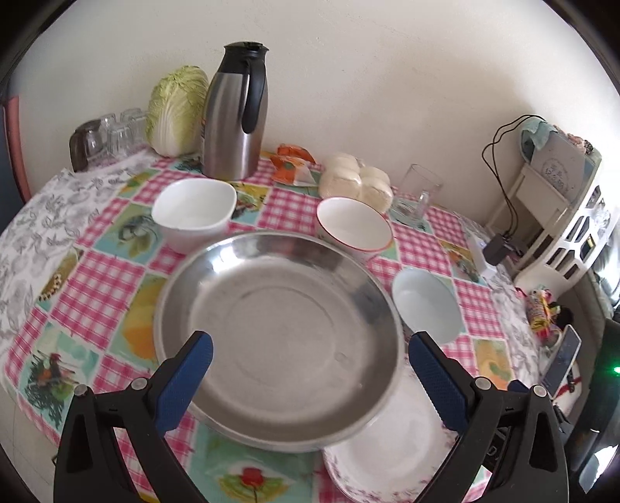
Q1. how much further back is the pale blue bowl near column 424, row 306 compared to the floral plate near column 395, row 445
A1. Approximately 11.4 centimetres

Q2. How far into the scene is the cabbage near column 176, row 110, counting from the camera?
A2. Approximately 34.0 centimetres

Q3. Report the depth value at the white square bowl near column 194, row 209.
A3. Approximately 32.4 centimetres

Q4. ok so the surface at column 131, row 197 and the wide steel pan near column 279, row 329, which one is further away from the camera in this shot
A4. The surface at column 131, row 197

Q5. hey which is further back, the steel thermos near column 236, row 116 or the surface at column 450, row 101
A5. The surface at column 450, row 101

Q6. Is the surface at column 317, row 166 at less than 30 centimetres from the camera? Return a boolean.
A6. False

